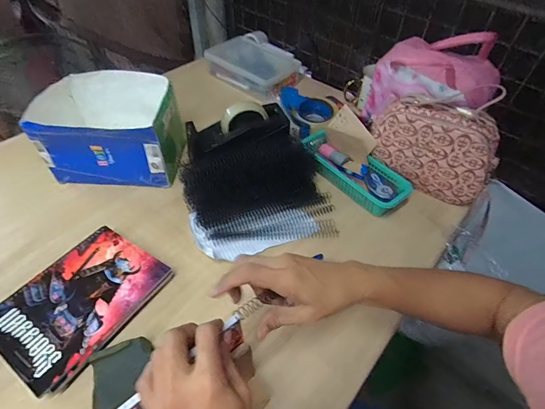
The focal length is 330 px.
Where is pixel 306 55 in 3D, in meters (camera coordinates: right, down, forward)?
(0.102, -0.446, 0.991)

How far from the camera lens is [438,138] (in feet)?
1.89

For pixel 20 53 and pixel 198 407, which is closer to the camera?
pixel 198 407

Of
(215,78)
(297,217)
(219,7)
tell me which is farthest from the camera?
(219,7)

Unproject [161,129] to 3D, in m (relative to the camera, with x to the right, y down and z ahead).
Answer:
(-0.198, -0.133, 0.587)

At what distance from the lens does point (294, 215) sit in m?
0.62

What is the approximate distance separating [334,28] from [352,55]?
86mm

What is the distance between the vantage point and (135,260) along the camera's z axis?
50.6cm

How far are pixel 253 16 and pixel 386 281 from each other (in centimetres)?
99.1

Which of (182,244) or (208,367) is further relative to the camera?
(182,244)

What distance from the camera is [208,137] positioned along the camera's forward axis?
25.87 inches

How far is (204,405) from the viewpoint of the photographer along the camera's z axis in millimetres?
236

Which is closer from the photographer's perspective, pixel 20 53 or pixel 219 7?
pixel 219 7

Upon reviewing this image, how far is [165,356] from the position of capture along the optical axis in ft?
0.85

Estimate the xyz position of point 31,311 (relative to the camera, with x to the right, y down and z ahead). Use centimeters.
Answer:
(-32.8, 14.5, 44.9)

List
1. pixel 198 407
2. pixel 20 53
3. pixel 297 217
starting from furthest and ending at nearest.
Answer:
pixel 20 53, pixel 297 217, pixel 198 407

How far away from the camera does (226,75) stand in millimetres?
927

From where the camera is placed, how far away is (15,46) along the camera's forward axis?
3.640ft

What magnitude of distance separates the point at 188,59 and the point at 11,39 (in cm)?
58.0

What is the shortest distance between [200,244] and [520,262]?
0.76 meters

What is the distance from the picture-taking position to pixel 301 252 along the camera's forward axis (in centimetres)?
56.3

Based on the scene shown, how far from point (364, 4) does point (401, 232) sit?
565 mm

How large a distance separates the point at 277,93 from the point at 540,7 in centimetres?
56.4
